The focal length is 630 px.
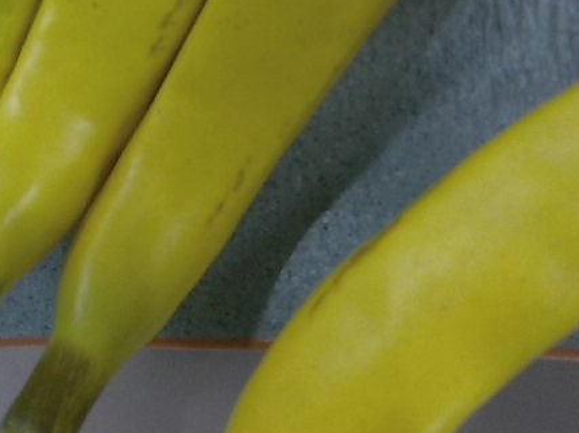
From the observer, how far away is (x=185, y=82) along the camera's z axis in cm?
14.6

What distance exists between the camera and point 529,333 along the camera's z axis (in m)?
0.11

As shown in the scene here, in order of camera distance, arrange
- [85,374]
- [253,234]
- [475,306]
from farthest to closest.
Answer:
[253,234] → [85,374] → [475,306]

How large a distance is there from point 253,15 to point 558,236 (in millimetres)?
76

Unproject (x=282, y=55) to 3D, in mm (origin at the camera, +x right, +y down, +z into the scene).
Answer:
(-2, -36, 140)

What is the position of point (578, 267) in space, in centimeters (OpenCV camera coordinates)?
(4.8, 0.8, 10.8)

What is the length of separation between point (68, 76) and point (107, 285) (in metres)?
0.05

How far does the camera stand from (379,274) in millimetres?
113

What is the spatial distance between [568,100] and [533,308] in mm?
36

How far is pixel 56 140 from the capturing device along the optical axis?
14.7 centimetres

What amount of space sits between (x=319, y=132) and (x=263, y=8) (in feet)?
0.14

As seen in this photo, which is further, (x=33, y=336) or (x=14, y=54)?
(x=33, y=336)

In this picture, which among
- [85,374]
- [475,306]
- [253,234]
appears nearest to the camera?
[475,306]

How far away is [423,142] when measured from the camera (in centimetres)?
16.2

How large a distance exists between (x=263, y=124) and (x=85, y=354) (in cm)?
6.8

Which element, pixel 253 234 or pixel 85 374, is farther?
pixel 253 234

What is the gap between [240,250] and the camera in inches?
7.19

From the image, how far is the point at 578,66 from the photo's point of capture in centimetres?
14.1

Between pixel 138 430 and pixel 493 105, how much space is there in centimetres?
23.9

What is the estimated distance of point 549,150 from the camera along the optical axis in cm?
10.9

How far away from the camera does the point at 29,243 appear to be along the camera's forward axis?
0.15 metres

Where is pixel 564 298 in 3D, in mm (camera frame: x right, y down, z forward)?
(46, 14, 109)

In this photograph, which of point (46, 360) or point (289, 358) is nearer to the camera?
point (289, 358)
